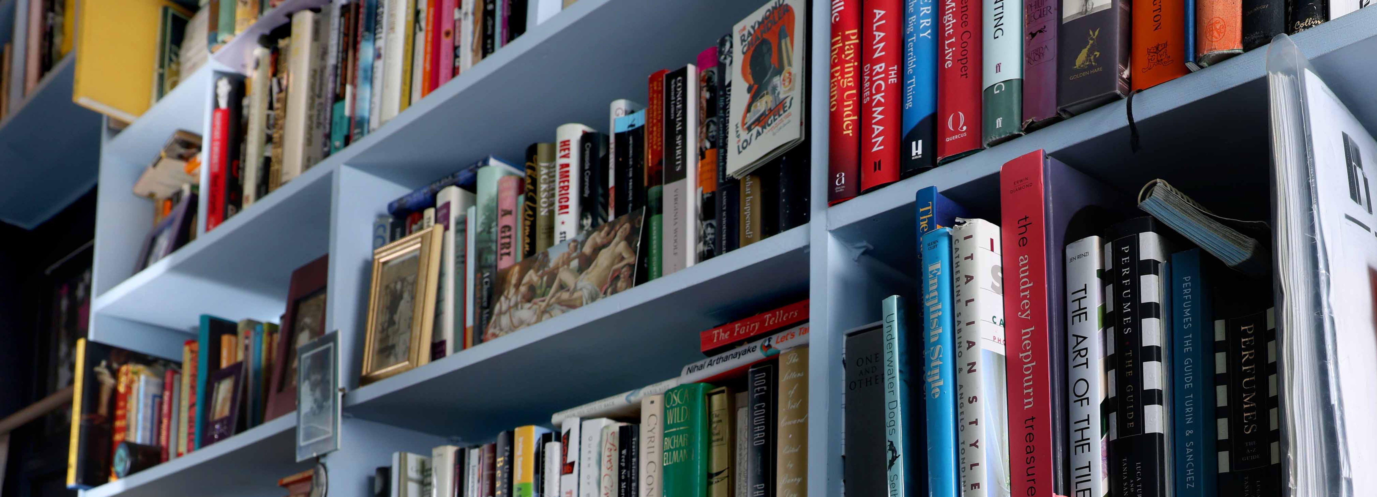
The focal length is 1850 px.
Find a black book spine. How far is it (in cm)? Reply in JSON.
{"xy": [722, 158], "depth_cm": 218.1}
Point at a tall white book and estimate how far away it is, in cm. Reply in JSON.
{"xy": [680, 171], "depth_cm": 222.3}
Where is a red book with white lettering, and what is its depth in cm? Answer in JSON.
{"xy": [752, 327], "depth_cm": 213.2}
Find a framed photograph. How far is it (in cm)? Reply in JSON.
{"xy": [296, 332], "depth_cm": 291.4}
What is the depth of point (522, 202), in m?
2.482
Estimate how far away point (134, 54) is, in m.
3.376
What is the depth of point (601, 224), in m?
2.334
